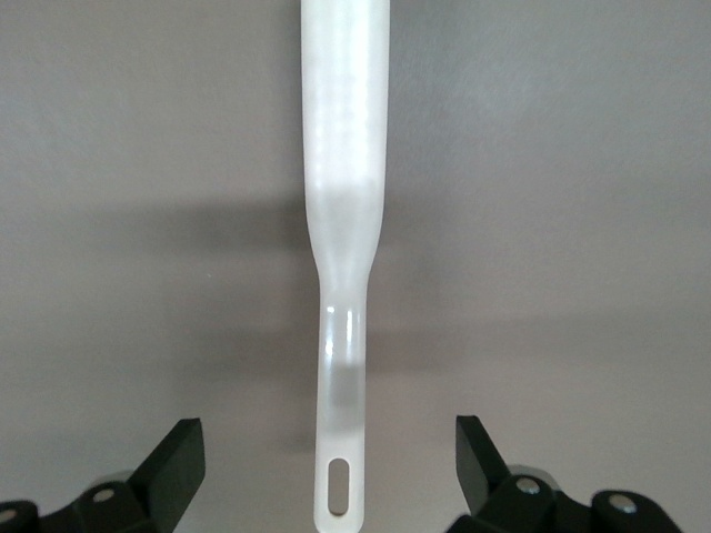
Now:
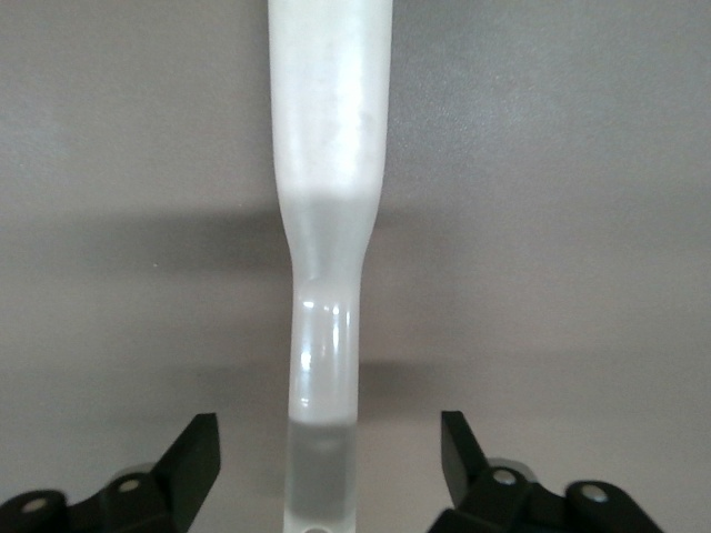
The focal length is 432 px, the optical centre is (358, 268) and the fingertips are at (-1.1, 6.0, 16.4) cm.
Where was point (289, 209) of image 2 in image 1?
[313, 215]
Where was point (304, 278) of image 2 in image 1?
[326, 283]
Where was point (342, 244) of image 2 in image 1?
[355, 251]
